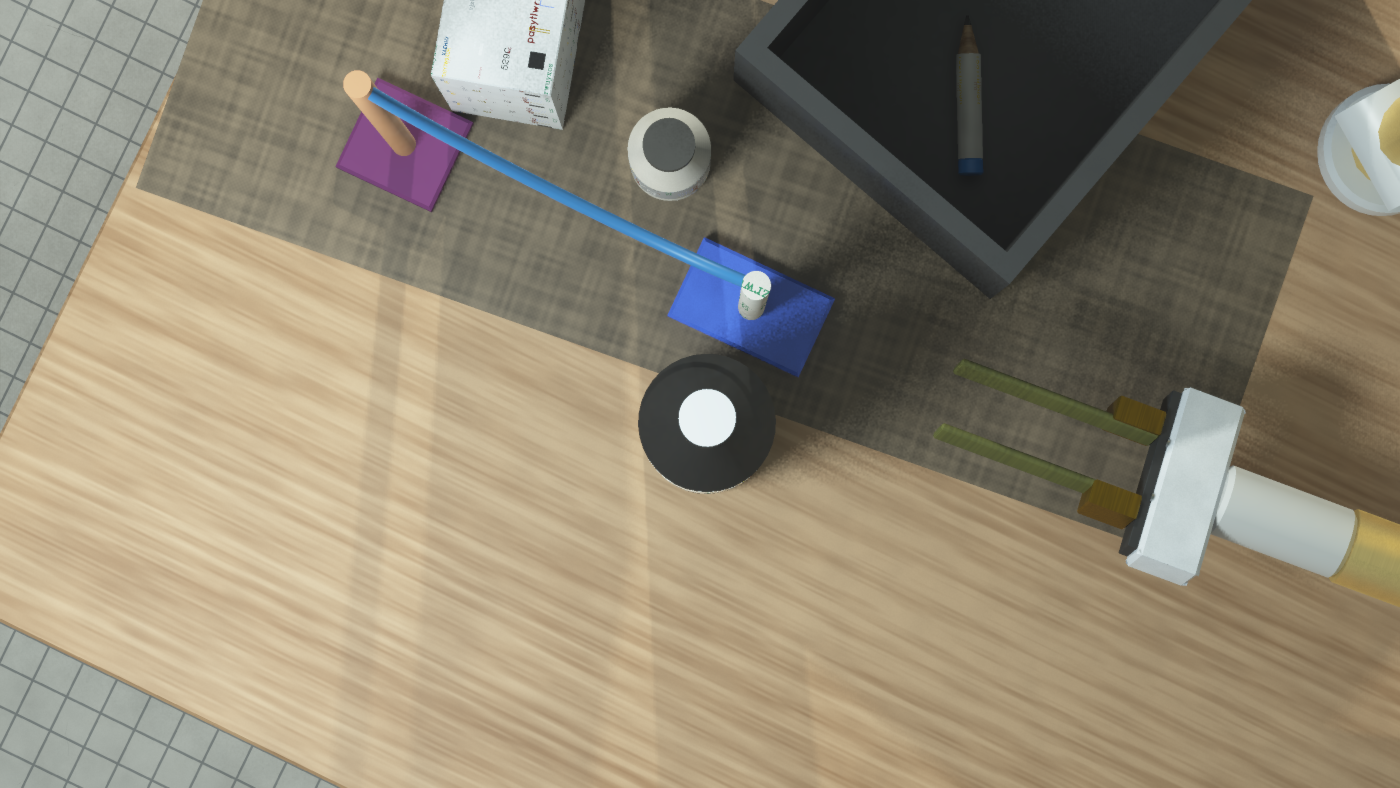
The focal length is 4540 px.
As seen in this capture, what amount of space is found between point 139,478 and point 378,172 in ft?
0.754

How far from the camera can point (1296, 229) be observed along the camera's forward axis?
105.73 inches

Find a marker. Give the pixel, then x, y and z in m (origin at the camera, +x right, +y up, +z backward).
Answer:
(969, 104), at (0.159, 0.170, -2.670)

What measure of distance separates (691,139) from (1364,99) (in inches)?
15.02

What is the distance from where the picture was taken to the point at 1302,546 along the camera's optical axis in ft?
8.466

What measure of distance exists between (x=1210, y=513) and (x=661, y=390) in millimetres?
333

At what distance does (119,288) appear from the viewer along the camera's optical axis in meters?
2.685

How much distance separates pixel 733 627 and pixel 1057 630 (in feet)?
0.628

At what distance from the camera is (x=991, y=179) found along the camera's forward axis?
8.804 feet

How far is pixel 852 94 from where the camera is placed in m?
2.685

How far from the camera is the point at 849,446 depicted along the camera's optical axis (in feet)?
8.800

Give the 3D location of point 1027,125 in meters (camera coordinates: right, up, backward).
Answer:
(0.194, 0.159, -2.684)

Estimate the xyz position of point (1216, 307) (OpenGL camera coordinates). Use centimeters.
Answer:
(30.6, 5.1, -268.4)

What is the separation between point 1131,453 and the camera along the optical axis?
2682 millimetres

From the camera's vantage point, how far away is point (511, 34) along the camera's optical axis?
97.42 inches
